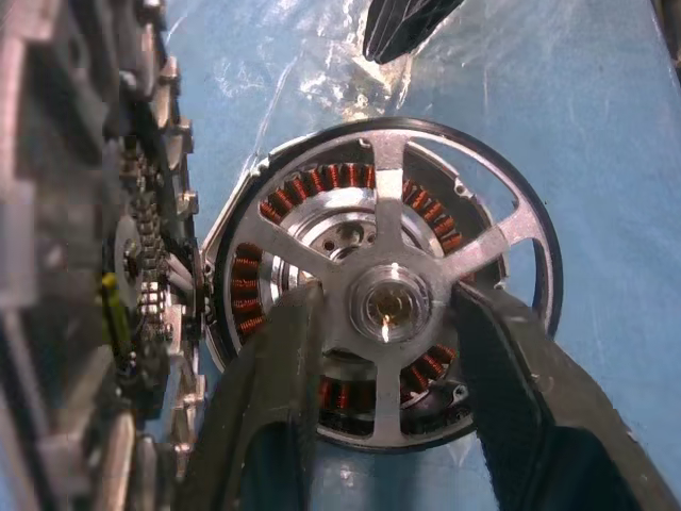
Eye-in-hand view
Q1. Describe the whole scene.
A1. Two dark gripper fingers reach towards a round, spoked metal part with a ring of coils visible behind it. It sits on a shiny, scuffed work surface, with blurry metal machinery close to the camera on the left. The tip of a black object shows at the top.

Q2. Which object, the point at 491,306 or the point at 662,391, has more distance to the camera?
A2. It would be the point at 662,391.

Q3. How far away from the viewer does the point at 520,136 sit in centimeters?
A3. It's 22.0 cm away.

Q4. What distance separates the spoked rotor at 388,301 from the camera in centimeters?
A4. 9.5 cm or so.

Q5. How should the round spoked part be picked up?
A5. Grip its central hub or rim, avoiding the windings.

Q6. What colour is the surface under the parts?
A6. The surface is light blue.

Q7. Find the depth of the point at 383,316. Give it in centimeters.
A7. That's 9.6 cm.

